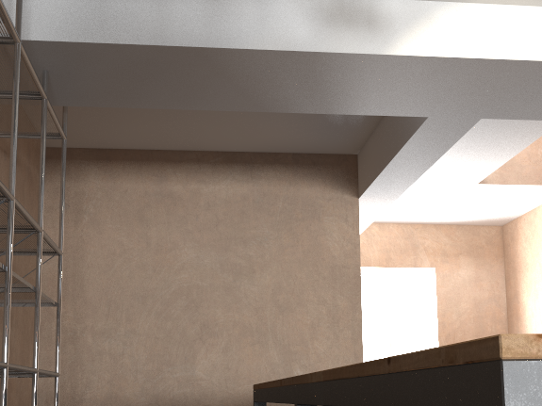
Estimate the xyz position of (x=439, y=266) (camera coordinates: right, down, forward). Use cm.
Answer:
(170, 63, 833)

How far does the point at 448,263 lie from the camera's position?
8.35m

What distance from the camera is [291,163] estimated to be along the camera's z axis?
5.92 m

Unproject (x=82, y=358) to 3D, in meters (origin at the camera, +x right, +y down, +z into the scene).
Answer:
(-1.24, 1.02, 5.48)

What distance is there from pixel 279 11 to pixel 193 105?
0.78 meters

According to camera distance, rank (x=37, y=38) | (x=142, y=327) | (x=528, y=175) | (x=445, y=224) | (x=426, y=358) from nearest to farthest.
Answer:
(x=426, y=358), (x=37, y=38), (x=142, y=327), (x=528, y=175), (x=445, y=224)

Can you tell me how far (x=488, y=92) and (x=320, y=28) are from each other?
0.94 metres

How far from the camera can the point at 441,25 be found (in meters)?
3.50

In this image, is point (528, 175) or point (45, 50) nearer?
point (45, 50)

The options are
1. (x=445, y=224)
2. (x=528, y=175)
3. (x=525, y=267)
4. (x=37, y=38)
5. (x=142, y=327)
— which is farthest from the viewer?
(x=445, y=224)

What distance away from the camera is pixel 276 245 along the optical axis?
578cm

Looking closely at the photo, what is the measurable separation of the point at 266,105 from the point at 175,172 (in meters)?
1.92

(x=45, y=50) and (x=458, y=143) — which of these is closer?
(x=45, y=50)

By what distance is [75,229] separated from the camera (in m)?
5.67

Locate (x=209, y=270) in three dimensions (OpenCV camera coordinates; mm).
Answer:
(-416, 463, 5693)

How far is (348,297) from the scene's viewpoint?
5.74 meters

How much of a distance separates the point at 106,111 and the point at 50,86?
1300mm

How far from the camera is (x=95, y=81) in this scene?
3.73 m

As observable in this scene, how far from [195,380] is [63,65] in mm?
2648

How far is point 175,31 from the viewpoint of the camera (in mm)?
3382

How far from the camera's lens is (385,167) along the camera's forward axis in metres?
5.11

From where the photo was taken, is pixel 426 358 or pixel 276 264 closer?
pixel 426 358

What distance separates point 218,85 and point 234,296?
222cm
